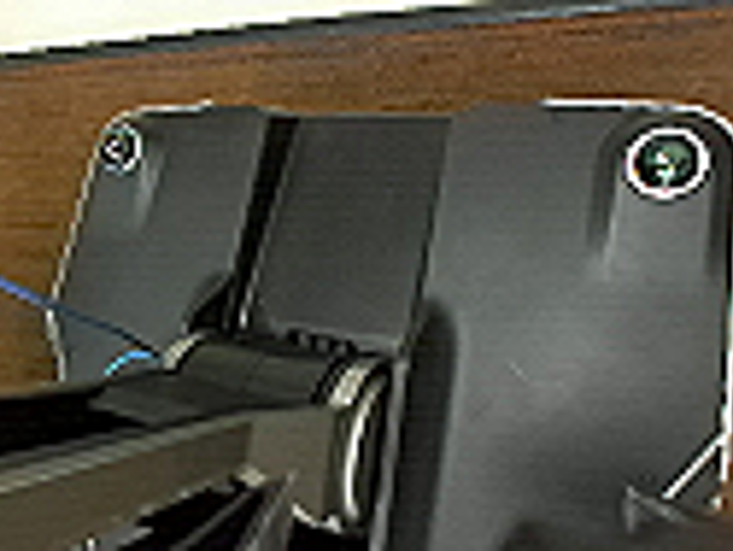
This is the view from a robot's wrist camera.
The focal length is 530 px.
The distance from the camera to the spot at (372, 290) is 19.5 in.
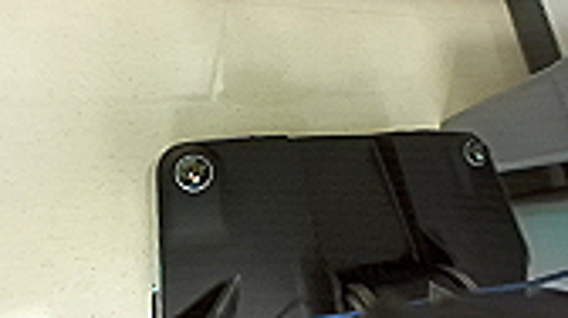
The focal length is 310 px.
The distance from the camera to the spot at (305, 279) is 17.2 in.
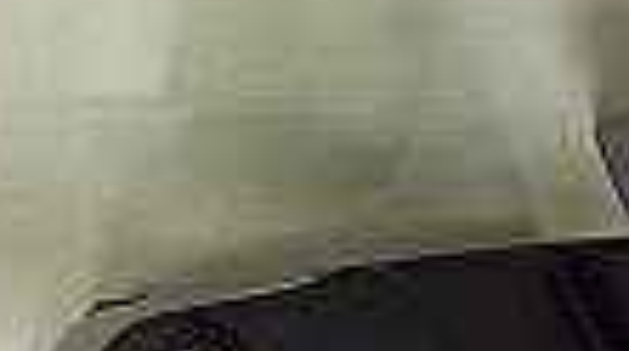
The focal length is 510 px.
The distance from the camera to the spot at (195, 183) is 25.1 in.
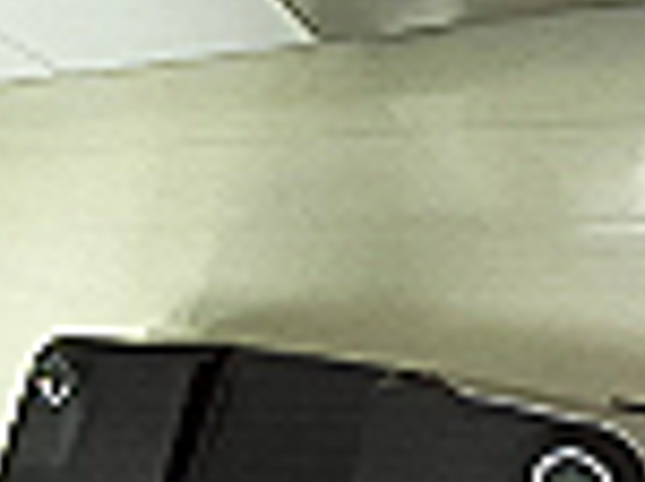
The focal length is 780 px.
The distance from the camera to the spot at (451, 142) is 39.8 in.
